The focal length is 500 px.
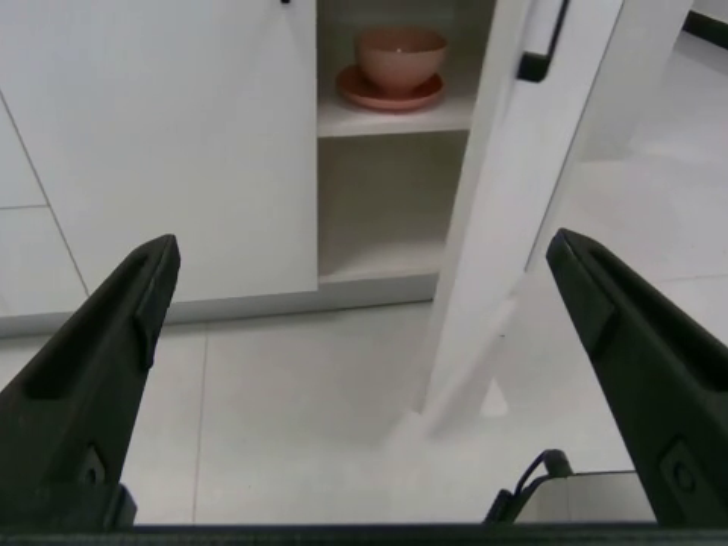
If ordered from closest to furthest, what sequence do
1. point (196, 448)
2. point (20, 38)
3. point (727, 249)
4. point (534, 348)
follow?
point (20, 38) < point (196, 448) < point (534, 348) < point (727, 249)

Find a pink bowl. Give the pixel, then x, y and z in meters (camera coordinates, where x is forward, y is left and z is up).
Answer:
(401,55), at (0.722, -0.053, 0.314)

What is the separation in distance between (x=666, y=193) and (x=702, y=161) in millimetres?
254

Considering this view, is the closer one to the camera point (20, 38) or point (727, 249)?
point (20, 38)

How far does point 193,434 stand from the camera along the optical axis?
763 millimetres

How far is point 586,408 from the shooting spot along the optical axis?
2.806 feet

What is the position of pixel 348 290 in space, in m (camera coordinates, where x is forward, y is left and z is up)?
(0.958, 0.032, -0.034)

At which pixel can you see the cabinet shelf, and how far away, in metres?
(370, 123), 0.725 metres

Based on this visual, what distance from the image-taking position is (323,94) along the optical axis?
77.8 centimetres

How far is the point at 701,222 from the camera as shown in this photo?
4.300 ft

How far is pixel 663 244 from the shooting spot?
123.5 cm

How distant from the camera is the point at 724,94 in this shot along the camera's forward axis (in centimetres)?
187.2

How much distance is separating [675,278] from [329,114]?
2.921 ft

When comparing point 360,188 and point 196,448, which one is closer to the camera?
point 196,448

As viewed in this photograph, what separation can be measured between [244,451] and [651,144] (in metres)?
1.502

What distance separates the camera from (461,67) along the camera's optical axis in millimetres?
887

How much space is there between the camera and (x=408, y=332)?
0.943 m

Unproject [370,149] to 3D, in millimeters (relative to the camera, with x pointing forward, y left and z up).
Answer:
(1152, -14, 286)

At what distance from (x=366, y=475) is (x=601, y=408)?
0.418 m
